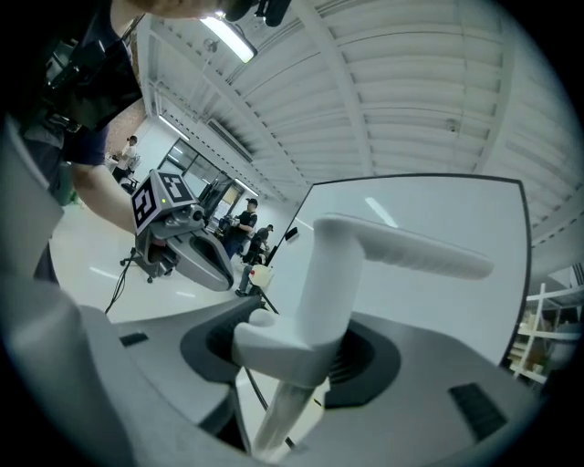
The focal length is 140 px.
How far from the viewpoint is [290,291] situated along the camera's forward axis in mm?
700

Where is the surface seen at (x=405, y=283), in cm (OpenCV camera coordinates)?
(37.3, 16.9, 35.3)

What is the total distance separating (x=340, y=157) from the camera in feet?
7.01

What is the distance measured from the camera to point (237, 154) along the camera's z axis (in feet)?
10.15

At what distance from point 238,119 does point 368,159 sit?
8.564 ft

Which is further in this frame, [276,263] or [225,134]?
[225,134]

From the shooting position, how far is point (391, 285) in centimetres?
38.6

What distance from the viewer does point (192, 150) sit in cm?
372.4

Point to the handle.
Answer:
[329,282]

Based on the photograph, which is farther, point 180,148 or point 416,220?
point 180,148

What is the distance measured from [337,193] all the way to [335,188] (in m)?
0.06

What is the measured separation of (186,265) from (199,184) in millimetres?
5350

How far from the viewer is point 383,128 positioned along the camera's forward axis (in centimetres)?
125.2

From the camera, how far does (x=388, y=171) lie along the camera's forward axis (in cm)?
182.0

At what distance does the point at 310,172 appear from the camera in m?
3.06

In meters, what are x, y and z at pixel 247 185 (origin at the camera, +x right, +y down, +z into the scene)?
(-1.508, -1.618, 4.643)

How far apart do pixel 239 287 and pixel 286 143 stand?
2.92m

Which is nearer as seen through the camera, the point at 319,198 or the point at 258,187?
the point at 319,198
